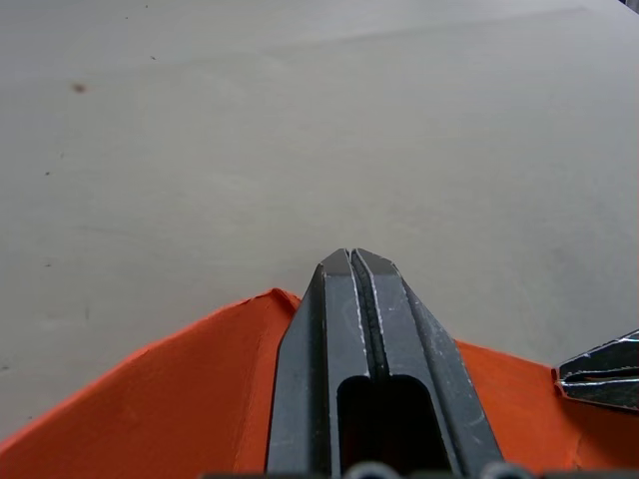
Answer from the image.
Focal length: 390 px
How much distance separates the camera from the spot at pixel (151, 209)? approximately 10.2 centimeters
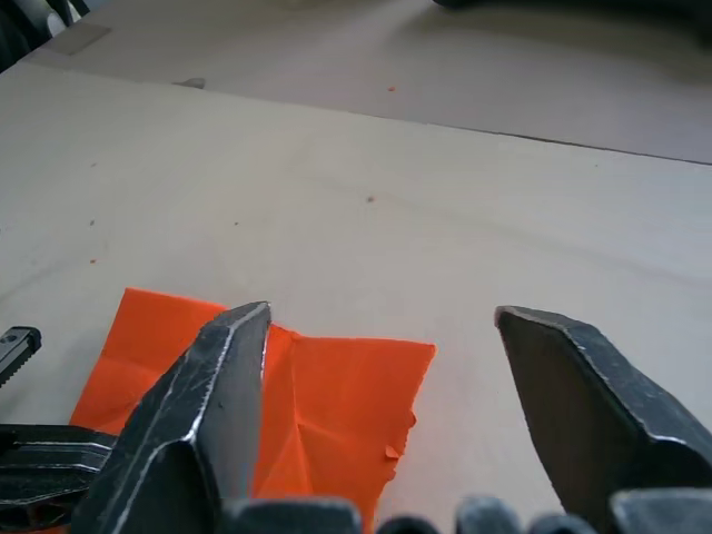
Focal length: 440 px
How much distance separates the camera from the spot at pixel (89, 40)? approximately 46.7 centimeters
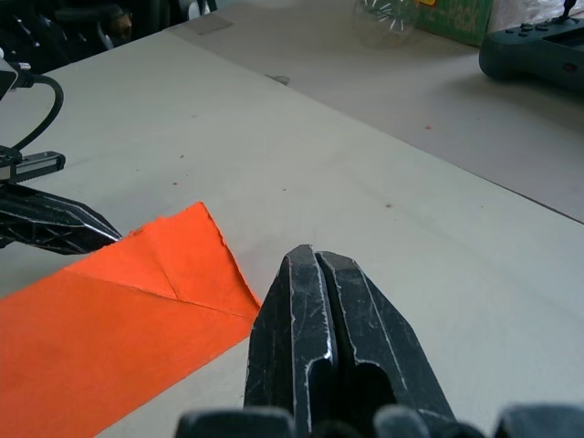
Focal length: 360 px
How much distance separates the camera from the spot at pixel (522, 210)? approximately 20.4 centimeters
